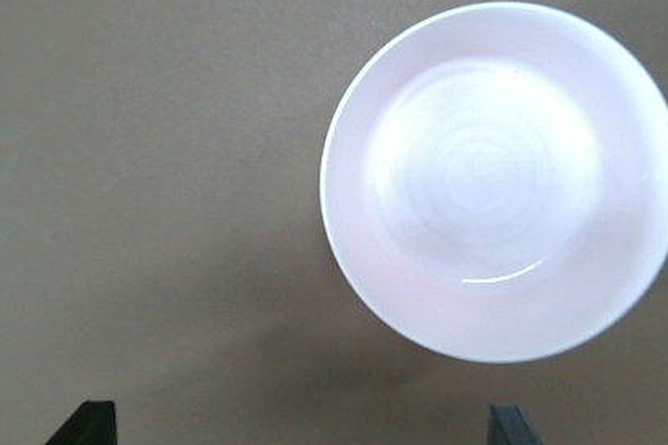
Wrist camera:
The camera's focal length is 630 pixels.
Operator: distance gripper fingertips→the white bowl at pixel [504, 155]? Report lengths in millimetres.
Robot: Around 131 millimeters.
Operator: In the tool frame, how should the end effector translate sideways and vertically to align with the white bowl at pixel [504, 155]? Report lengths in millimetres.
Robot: Right: 73 millimeters, then up: 64 millimeters.
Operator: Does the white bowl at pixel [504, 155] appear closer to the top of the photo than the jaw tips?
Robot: Yes.
